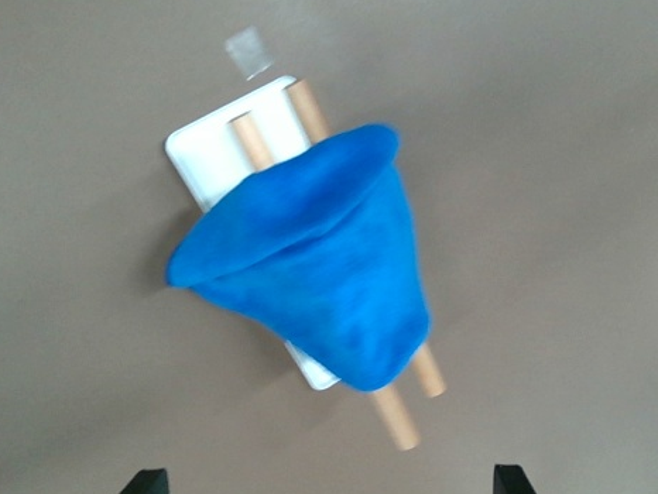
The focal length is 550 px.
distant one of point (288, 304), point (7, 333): point (7, 333)
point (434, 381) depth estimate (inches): 15.4
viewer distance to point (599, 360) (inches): 22.9
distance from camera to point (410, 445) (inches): 14.2
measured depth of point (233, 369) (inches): 17.5
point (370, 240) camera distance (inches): 12.8
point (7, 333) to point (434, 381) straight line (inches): 11.8
